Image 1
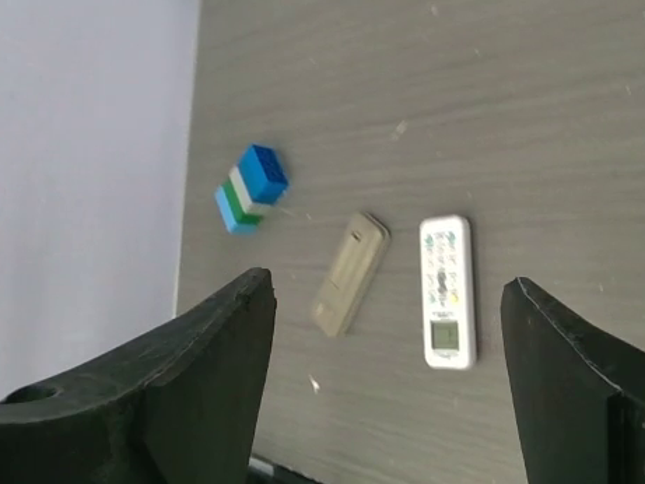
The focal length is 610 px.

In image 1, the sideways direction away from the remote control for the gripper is left.
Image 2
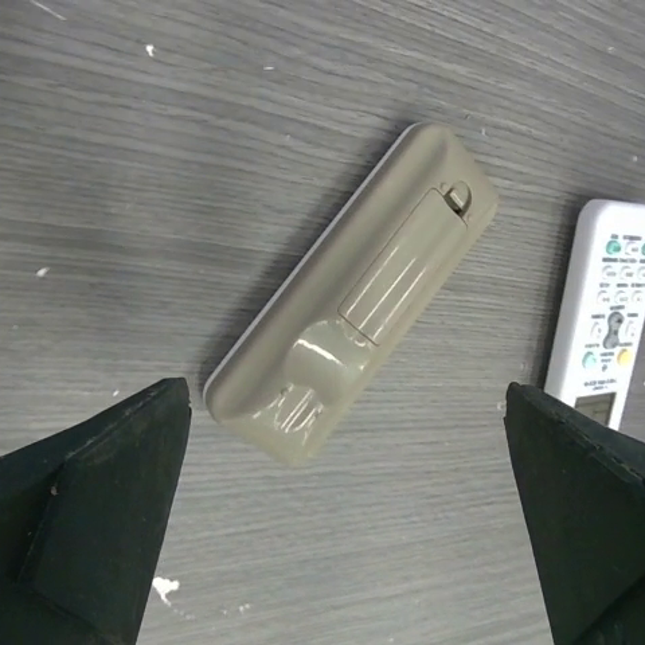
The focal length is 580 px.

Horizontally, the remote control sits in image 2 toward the right.
